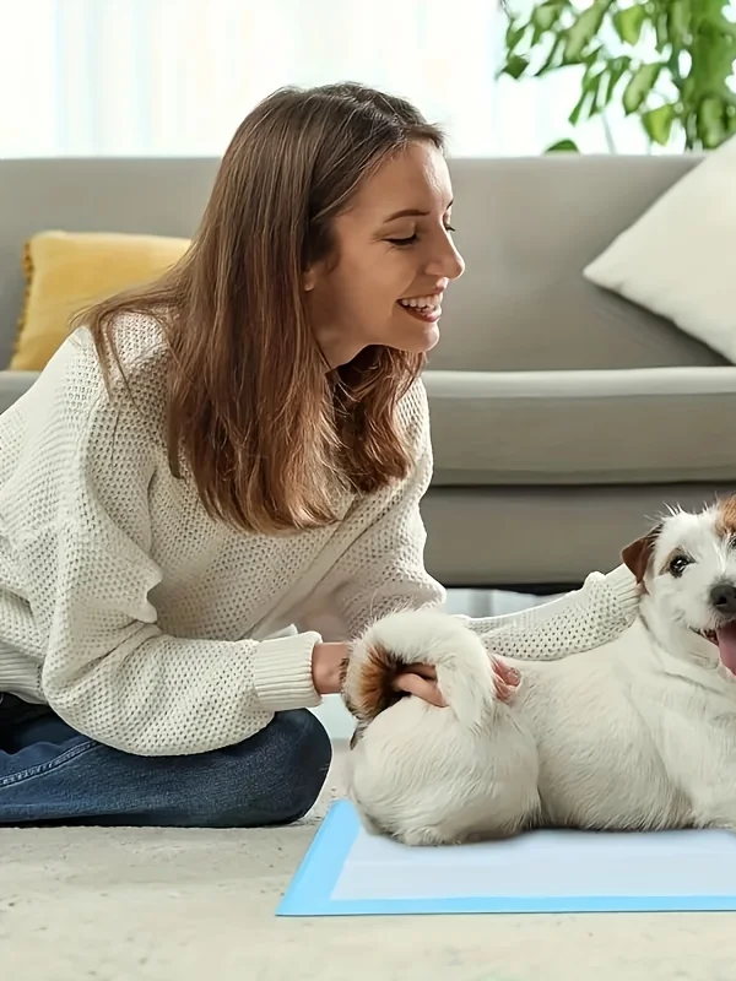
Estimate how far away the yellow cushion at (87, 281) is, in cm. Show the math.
Opposite edges: (12, 371), (182, 238)
True size ≈ 37.5 cm
Size in the image = sqrt((182 - 12)^2 + (371 - 238)^2) = 216 px
Focal length ≈ 1360 px
Distance from the camera = focal length * true size / size in the image = 1360 * 37.5 / 216 = 236.1 cm
